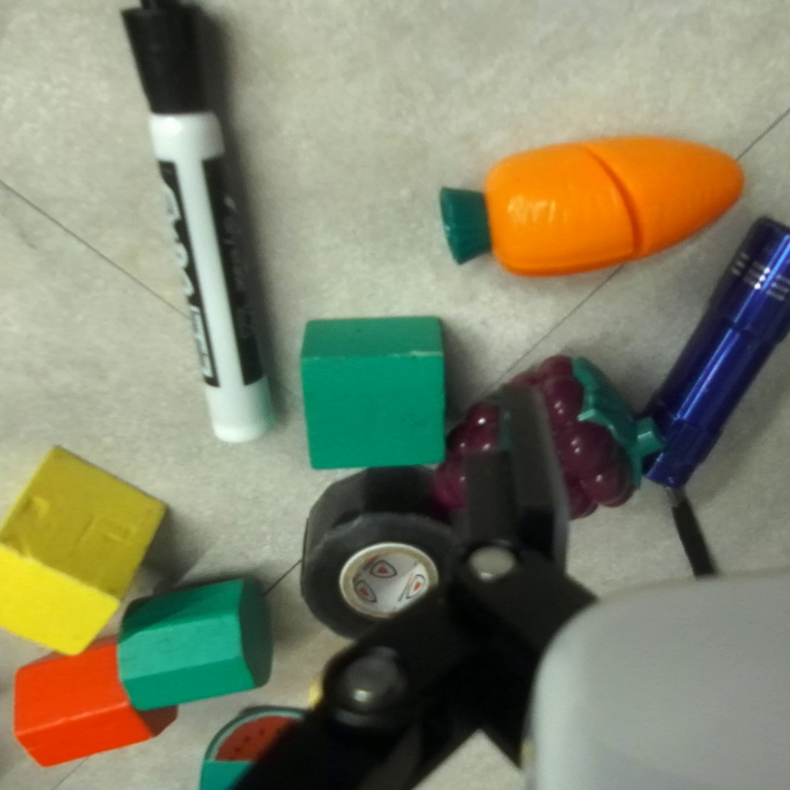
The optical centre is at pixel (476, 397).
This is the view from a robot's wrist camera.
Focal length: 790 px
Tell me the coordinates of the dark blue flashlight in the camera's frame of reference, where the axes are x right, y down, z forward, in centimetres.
[8.5, -3.8, 21.9]
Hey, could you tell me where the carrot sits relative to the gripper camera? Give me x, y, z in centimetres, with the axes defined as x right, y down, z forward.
[2.7, -4.8, 19.4]
